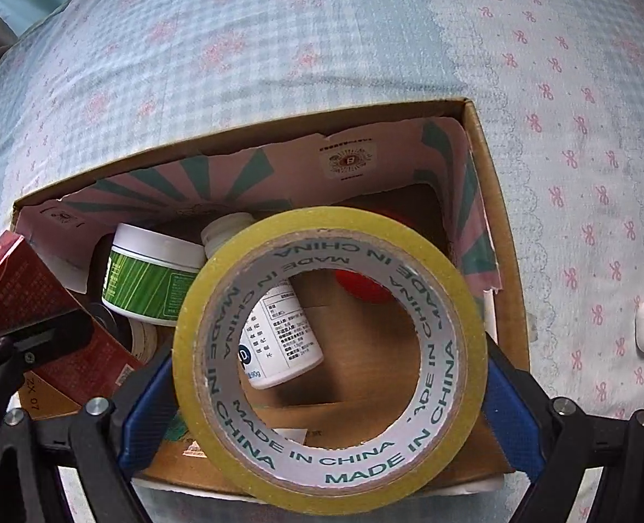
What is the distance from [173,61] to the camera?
271 millimetres

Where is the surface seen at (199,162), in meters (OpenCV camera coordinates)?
(-0.062, -0.050, 0.157)

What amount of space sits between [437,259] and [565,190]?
7.23 inches

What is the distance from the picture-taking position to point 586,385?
0.581ft

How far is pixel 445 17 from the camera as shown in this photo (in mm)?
222

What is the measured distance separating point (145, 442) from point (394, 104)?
14.9 centimetres

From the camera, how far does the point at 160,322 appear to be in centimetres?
18.8

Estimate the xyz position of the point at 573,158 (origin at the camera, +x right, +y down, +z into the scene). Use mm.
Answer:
(194, -76, 197)

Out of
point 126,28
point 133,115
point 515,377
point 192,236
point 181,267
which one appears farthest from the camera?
point 126,28

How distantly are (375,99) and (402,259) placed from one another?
0.179 metres

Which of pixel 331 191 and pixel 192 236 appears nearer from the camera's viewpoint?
pixel 331 191

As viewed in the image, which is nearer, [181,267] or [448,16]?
[181,267]

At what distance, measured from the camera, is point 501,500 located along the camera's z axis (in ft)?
0.575

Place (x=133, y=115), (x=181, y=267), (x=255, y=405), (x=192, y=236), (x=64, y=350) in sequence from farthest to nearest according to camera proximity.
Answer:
(x=133, y=115)
(x=192, y=236)
(x=255, y=405)
(x=181, y=267)
(x=64, y=350)

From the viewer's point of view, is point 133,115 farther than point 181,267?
Yes

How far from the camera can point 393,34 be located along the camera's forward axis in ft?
0.755

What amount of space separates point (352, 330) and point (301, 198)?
8.9 centimetres

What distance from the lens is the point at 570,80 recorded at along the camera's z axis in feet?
0.649

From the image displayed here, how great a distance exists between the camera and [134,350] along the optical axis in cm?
20.6

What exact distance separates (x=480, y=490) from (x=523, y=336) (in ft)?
0.230

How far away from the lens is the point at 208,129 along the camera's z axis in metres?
0.252

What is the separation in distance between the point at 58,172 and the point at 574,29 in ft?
1.902

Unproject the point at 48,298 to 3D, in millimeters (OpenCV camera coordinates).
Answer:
(-121, 19, 111)
